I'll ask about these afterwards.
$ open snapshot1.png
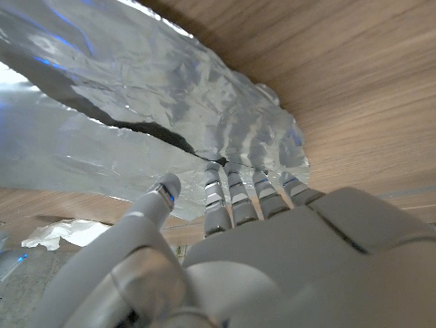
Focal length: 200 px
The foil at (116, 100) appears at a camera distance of 11.6 centimetres.
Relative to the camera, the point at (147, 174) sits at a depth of 17.7 centimetres.
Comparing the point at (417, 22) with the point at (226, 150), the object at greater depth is the point at (226, 150).
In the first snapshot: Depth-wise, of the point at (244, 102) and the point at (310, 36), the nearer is the point at (310, 36).
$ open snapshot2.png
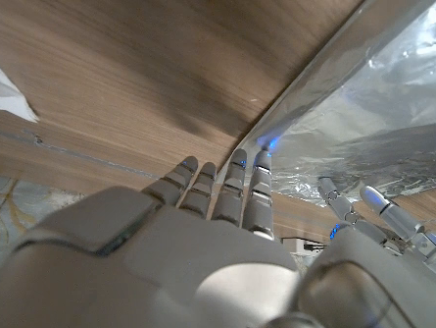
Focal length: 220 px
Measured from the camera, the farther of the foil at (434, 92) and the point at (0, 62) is the point at (0, 62).
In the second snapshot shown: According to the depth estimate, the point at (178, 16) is 12.0 centimetres from the camera.
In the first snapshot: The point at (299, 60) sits 9.9 centimetres from the camera.
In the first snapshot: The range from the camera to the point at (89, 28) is 8.5 centimetres.
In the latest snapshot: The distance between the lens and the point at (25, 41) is 15.5 centimetres.
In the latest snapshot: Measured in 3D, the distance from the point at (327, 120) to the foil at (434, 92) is 6.3 centimetres.
